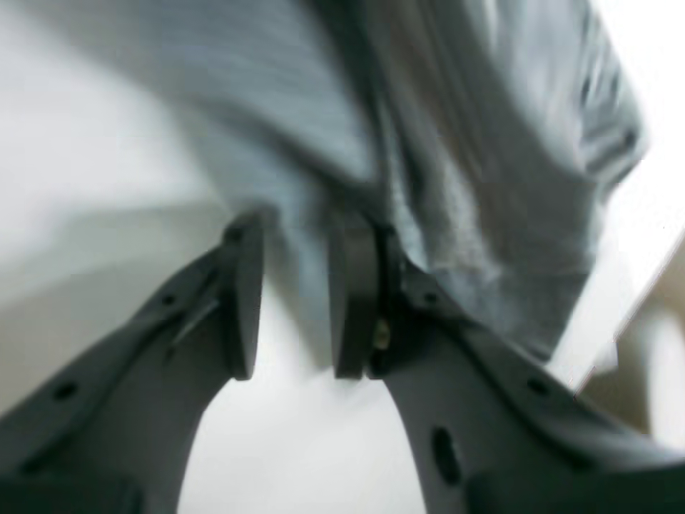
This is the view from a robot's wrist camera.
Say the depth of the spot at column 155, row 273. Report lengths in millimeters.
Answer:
About 111 mm from the camera.
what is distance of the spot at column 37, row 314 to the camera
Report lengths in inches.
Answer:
About 3.6 in.
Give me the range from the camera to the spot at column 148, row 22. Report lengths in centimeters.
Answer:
The depth is 10.8 cm.
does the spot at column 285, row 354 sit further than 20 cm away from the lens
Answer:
no
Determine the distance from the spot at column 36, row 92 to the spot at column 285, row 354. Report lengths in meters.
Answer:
About 0.107 m, straight-line.
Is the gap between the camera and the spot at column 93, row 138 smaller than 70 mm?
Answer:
no
